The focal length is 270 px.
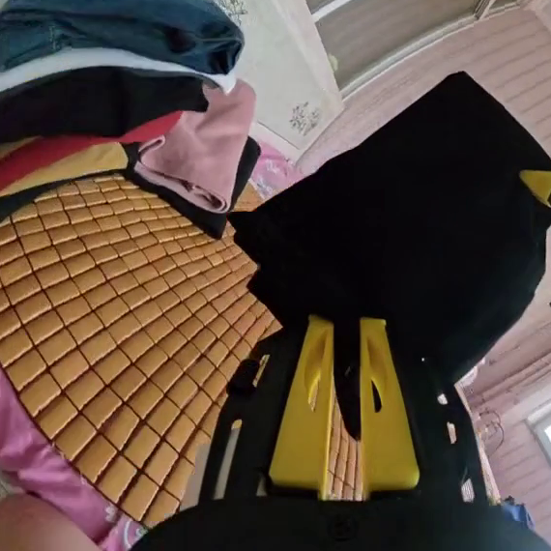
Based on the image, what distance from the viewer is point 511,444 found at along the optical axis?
4.425 ft

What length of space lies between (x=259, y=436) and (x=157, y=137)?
18.67 inches

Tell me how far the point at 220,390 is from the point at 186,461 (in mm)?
111

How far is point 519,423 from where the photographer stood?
1430 mm

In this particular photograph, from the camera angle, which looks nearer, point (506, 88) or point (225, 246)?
point (225, 246)

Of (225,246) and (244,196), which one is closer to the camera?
(225,246)

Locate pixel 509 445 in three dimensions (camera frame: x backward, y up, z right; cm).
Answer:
(-135.4, -139.1, 186.1)

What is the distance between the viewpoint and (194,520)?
0.04 metres

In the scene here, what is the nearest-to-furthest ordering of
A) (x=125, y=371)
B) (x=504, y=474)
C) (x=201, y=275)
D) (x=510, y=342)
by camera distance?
1. (x=125, y=371)
2. (x=201, y=275)
3. (x=504, y=474)
4. (x=510, y=342)

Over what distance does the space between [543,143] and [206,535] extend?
255.9cm

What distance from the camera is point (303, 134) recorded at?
1.72m

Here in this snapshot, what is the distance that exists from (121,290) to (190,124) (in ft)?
1.22

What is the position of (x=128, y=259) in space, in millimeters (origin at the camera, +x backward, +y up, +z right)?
(-375, 28, -214)

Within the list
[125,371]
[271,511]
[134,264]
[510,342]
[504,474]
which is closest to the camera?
[271,511]

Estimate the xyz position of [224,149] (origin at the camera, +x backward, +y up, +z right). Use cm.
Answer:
(-55.9, 26.6, -11.8)

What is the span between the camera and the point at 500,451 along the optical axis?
1.38m

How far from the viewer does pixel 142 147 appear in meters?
0.43

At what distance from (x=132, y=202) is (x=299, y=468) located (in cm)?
50.2

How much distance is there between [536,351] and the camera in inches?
65.18

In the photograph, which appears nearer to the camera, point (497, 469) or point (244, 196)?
point (244, 196)

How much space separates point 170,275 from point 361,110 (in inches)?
79.52

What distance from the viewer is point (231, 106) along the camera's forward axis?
1.910ft

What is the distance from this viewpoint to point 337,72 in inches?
63.95
